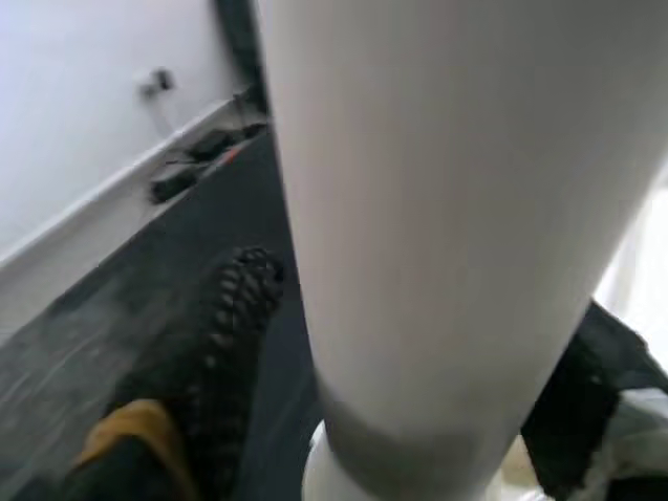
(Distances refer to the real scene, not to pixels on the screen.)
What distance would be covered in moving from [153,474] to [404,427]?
0.039 metres

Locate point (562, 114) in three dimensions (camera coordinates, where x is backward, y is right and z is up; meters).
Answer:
(-0.045, 0.024, 0.014)

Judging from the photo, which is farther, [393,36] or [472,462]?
[472,462]

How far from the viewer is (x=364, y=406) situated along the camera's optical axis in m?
0.063

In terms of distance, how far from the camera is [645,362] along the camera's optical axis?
0.062 meters

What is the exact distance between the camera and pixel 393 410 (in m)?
0.061

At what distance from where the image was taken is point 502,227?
1.92 inches

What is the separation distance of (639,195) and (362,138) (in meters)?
0.032

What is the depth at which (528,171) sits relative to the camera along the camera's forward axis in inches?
1.86

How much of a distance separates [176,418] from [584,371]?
2.46 inches

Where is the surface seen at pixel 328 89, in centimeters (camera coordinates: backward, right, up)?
(-5.0, -0.1, 1.9)

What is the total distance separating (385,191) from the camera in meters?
0.049

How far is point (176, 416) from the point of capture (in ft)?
0.226

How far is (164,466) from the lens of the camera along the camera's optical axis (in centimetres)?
6.6

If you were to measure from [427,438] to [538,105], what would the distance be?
0.046 meters

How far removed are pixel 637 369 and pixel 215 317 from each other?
0.065 m

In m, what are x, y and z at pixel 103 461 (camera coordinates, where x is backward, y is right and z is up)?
(-0.063, -0.034, -0.031)

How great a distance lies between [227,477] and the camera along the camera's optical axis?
0.073 m
